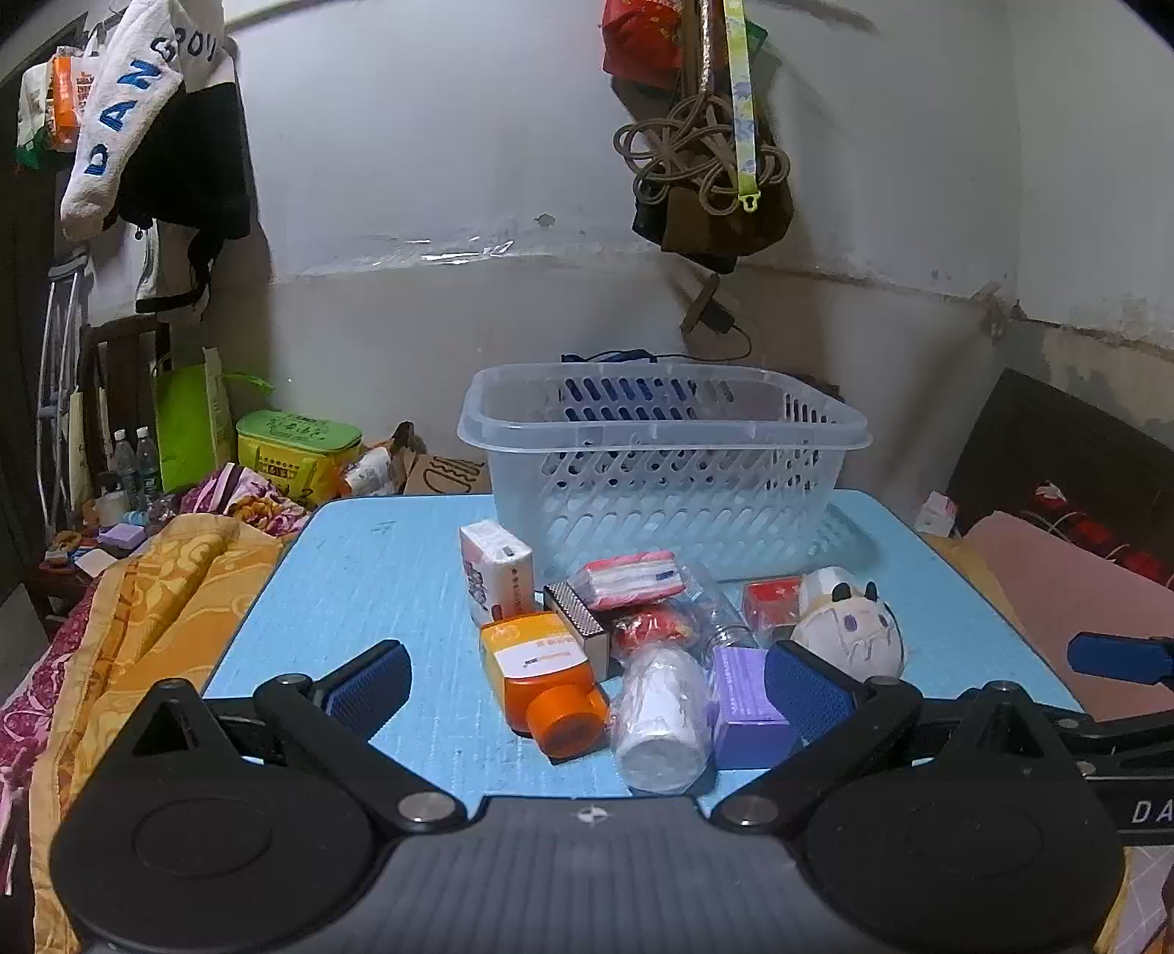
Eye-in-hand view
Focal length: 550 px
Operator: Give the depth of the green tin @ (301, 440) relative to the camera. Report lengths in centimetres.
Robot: 103.8 cm
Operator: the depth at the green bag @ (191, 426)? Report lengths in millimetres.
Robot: 913 mm
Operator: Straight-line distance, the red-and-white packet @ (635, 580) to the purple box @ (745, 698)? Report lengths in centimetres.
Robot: 9.3 cm
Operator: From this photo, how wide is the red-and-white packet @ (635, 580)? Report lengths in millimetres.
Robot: 29 mm
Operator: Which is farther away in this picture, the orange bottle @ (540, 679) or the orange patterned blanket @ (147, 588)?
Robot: the orange patterned blanket
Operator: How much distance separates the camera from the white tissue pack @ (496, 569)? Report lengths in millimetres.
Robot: 298 mm
